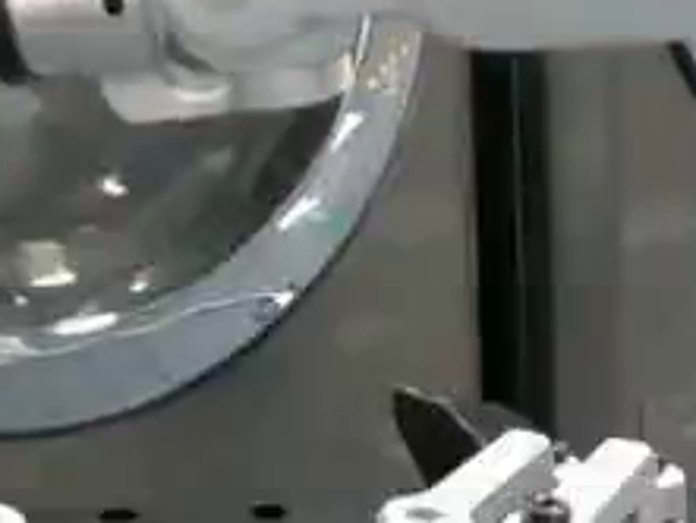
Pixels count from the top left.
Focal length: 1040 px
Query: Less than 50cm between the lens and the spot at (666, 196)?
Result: No
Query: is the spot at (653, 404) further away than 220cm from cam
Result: No
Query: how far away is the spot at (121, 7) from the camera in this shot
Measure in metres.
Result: 0.393m
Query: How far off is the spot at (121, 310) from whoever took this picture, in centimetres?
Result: 60.9cm
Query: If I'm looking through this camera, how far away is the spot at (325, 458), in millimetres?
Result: 785mm
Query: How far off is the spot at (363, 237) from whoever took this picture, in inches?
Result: 30.3in
